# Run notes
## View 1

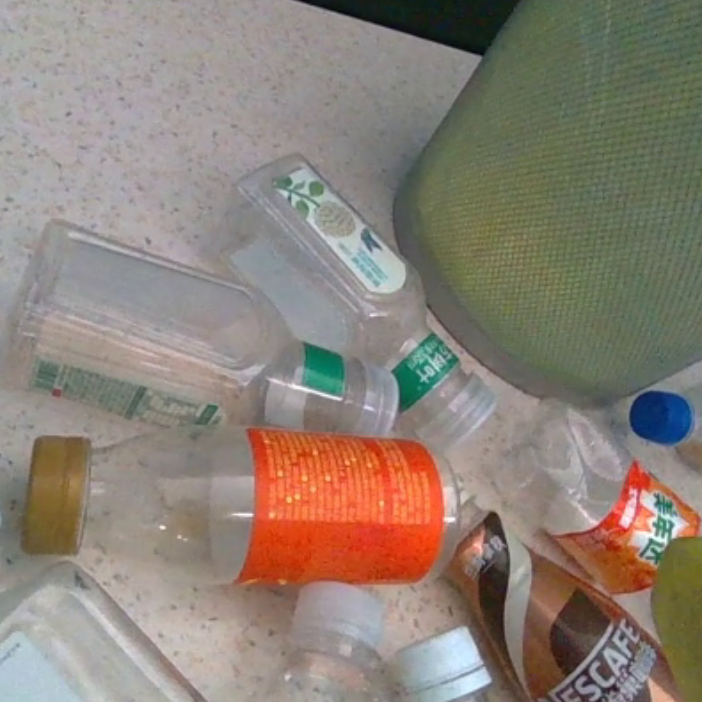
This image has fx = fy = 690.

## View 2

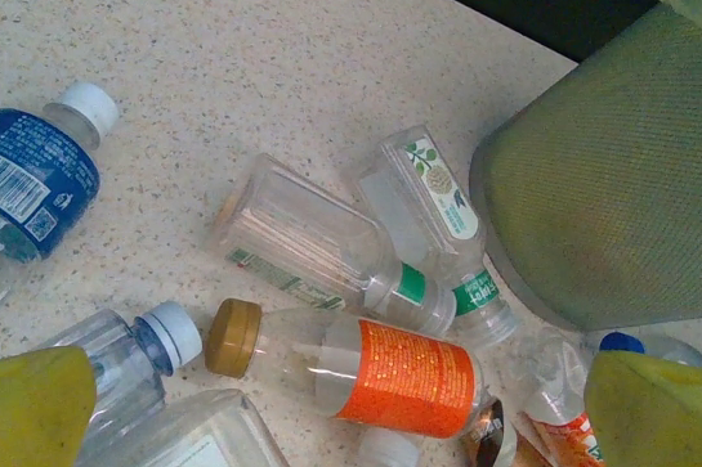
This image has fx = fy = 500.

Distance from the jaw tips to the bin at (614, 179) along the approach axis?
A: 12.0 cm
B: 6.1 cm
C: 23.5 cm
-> C
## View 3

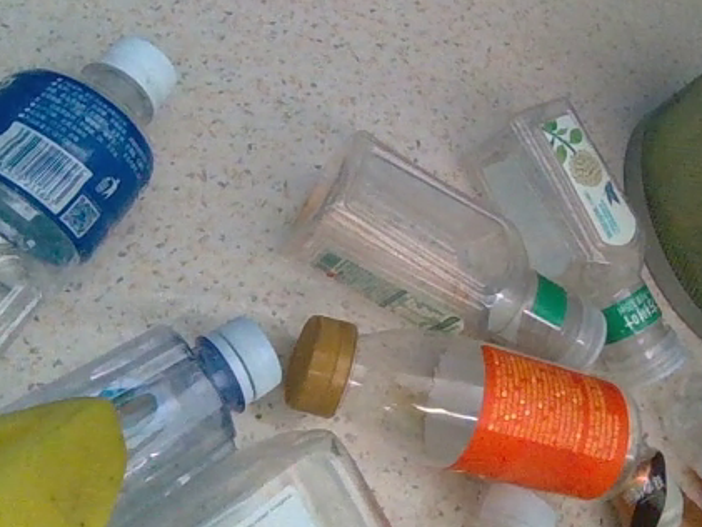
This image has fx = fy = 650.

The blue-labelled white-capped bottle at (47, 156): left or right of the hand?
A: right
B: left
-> B
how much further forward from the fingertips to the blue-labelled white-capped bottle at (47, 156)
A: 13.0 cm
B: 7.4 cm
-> A
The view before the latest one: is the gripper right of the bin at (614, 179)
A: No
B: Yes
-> A
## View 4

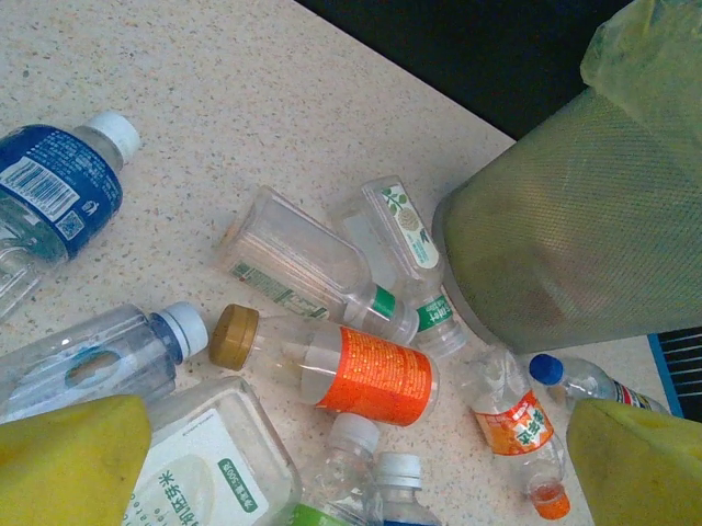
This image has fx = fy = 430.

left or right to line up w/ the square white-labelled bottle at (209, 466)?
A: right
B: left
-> B
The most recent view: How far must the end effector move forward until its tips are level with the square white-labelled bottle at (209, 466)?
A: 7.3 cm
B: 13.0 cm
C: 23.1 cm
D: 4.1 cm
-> A
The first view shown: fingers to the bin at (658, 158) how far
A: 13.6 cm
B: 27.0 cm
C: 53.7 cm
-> B
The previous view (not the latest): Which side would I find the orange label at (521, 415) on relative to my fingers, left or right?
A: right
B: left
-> A
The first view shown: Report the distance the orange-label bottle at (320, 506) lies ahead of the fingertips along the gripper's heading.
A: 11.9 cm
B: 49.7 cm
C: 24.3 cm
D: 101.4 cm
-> A
